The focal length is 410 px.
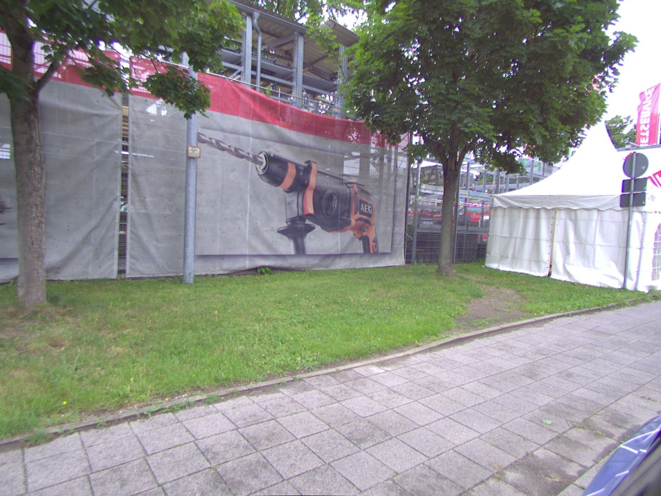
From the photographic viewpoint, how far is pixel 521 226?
12789 millimetres

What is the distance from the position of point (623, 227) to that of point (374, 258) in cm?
624

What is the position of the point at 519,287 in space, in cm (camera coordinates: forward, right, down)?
(977, 433, 87)

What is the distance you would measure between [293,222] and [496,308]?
190 inches

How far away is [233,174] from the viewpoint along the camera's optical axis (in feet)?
28.9

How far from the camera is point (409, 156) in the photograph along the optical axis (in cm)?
1239

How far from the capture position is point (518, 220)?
12.9m

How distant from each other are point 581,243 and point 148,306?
1106cm

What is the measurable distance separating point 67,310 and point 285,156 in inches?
232

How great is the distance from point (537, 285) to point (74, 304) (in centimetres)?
935

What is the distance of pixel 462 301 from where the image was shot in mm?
7272

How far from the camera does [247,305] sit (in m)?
6.04

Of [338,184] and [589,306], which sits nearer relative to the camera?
[589,306]

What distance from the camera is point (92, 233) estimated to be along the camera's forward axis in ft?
23.3

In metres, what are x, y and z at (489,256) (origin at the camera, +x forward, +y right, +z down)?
(13.63, 5.09, 0.24)

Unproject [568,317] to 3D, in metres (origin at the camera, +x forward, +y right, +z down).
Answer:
(6.95, 3.84, 1.09)

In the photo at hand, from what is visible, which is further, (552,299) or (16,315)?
(552,299)

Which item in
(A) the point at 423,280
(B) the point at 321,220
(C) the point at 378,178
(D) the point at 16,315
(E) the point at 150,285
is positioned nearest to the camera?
(D) the point at 16,315

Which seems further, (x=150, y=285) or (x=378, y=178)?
(x=378, y=178)

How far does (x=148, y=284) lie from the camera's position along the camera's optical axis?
7.23 metres

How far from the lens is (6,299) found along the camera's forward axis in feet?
17.6

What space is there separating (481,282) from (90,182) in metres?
8.80

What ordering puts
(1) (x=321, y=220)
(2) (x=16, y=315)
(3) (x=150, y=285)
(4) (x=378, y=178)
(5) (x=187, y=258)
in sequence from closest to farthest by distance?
1. (2) (x=16, y=315)
2. (3) (x=150, y=285)
3. (5) (x=187, y=258)
4. (1) (x=321, y=220)
5. (4) (x=378, y=178)
